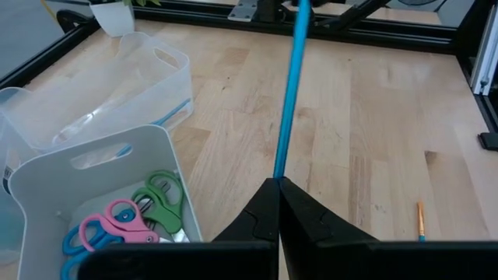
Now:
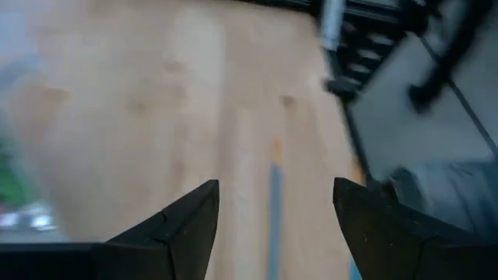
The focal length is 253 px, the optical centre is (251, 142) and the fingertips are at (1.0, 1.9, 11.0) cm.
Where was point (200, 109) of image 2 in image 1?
[328, 159]
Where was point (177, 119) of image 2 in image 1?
[304, 168]
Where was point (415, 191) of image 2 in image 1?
out of view
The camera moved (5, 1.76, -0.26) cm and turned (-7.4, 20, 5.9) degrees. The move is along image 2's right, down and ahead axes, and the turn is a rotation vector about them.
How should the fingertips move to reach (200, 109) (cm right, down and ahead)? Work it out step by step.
Match in image 1: (328, 159)
Lens distortion: small
Corrected for the turn = (328, 159) rotated by (7.4, -20, -5.9) degrees = (237, 123)
Shift in x = 237 - 200 = 37 px
Pixels from centre = 237 - 251 = -14 px
Depth = (focal length * move right - pixels from centre * move ahead) / shift = (253 * 5 - (-14) * (-0.26)) / 37 = (1265 - 3.64) / 37 = 1261.36 / 37 = 34.1 cm
Right of the camera = (x - centre x) * depth / focal length = (200 - 251) * 34.1 / 253 = -6.9 cm
Down from the camera = (y - centre y) * depth / focal length = (109 - 142) * 34.1 / 253 = -4.4 cm
Offset = (right, down, depth) - fingertips = (-6.9, -4.4, 34.1) - (1.0, 1.9, 11.0) = (-7.9, -6.3, 23.1) cm
If I closed now, would that point be between the fingertips? no
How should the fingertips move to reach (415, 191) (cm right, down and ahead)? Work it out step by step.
Match in image 1: out of view, so can't triangulate
Depth ≈ 26.4 cm
Right of the camera ≈ 17.4 cm
Down from the camera ≈ 5.2 cm
Offset = (right, down, depth) - fingertips = (17.4, 5.2, 26.4) - (1.0, 1.9, 11.0) = (16.4, 3.3, 15.4) cm
If I closed now, would that point be between the fingertips? no
